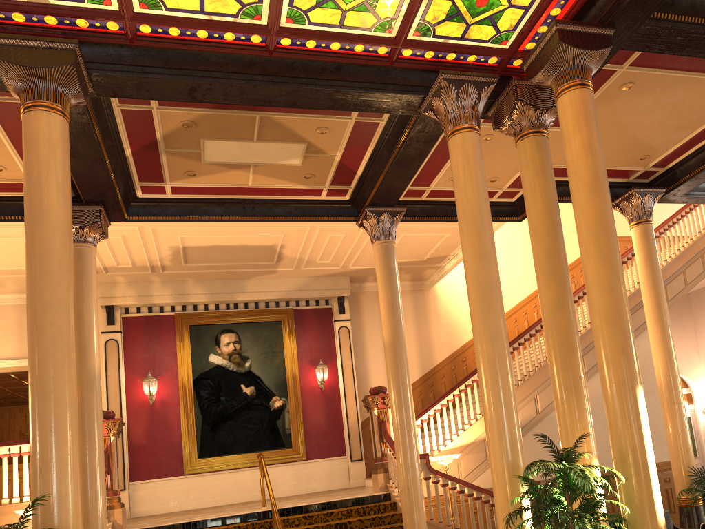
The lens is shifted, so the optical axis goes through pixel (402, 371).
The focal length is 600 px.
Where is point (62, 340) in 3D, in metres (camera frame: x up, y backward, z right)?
(0.25, -4.82, -2.72)

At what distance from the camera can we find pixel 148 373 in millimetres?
12563

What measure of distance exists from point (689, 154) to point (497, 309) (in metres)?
5.65

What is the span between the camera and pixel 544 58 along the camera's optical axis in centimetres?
580

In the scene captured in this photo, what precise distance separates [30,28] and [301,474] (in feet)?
31.3

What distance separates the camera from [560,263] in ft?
20.6

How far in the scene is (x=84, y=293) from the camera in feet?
25.8

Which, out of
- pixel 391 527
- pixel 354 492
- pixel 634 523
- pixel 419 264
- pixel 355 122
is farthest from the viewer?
pixel 419 264

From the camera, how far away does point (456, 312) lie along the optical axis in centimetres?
1514

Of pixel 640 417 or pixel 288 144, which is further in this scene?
pixel 288 144

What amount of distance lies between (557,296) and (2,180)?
23.3 ft

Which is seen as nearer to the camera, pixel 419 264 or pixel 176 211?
pixel 176 211

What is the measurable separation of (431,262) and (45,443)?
396 inches

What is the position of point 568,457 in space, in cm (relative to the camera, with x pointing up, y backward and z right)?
(-74, -515, 146)

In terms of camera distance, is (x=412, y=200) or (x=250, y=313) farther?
(x=250, y=313)

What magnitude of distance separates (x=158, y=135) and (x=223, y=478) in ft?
24.8

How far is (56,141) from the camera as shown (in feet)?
16.6

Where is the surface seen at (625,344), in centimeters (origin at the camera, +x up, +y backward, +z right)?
(24, -536, 202)

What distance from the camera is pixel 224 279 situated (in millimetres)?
12943

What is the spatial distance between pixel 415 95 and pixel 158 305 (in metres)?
8.41

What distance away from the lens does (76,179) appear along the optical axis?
7300 millimetres

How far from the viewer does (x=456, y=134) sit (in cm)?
625

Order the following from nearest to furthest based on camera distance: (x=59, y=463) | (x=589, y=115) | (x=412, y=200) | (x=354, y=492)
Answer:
(x=59, y=463), (x=589, y=115), (x=412, y=200), (x=354, y=492)
